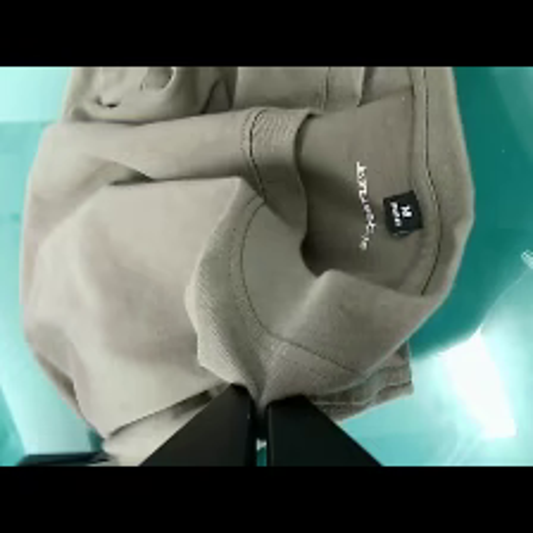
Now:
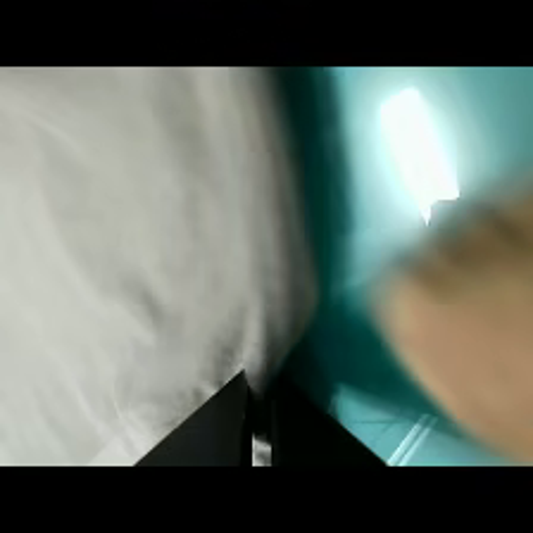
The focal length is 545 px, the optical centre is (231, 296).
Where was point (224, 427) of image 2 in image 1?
on the gripper
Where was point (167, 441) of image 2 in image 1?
on the gripper
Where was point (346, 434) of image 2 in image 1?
on the gripper
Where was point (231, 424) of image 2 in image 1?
on the gripper
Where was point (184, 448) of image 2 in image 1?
on the gripper
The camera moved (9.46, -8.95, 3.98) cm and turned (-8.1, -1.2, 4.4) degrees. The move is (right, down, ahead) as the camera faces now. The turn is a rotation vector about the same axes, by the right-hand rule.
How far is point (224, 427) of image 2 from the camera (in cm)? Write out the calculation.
Match in image 1: it moves with the camera, so can't triangulate
Depth by eye ≈ 14.7 cm
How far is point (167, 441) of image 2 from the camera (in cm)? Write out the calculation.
Match in image 1: it moves with the camera, so can't triangulate
Depth by eye ≈ 13.8 cm
